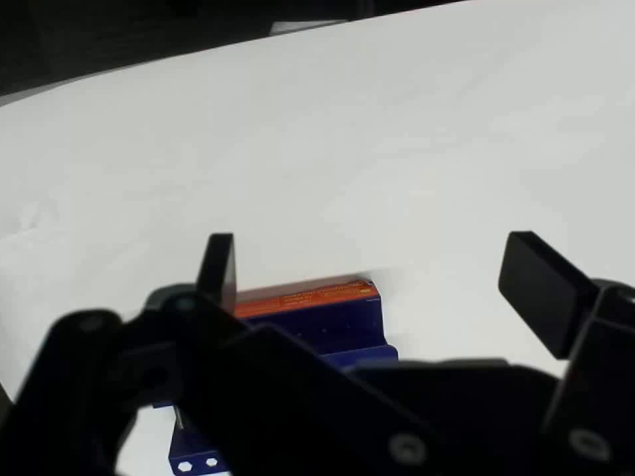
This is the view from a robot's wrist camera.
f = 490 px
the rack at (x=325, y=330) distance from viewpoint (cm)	42
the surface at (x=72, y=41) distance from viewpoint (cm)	109
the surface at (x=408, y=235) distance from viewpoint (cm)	42
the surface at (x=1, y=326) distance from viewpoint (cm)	38
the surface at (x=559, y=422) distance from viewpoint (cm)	7
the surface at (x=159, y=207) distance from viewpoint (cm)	38
